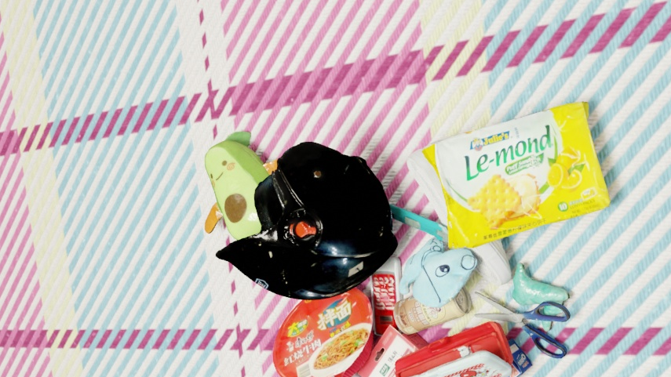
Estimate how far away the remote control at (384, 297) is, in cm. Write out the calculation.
Opposite edges: (395, 256), (378, 337)
True size across the view ~ 13.8 cm
Size in the image = sqrt((395 - 378)**2 + (337 - 256)**2) = 83 px
Focal length ~ 720 px
Depth = focal length * true size / size in the image = 720 * 13.8 / 83 = 119.7 cm
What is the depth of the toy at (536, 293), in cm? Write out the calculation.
Opposite edges: (515, 268), (568, 299)
True size across the view ~ 9.3 cm
Size in the image = sqrt((568 - 515)**2 + (299 - 268)**2) = 61 px
Depth = focal length * true size / size in the image = 720 * 9.3 / 61 = 109.8 cm
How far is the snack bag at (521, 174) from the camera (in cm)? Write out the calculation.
Opposite edges: (429, 200), (595, 151)
True size across the view ~ 24.4 cm
Size in the image = sqrt((595 - 429)**2 + (200 - 151)**2) = 173 px
Depth = focal length * true size / size in the image = 720 * 24.4 / 173 = 101.5 cm
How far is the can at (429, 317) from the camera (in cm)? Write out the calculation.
Opposite edges: (394, 320), (469, 295)
True size across the view ~ 12.6 cm
Size in the image = sqrt((469 - 394)**2 + (320 - 295)**2) = 79 px
Depth = focal length * true size / size in the image = 720 * 12.6 / 79 = 114.8 cm
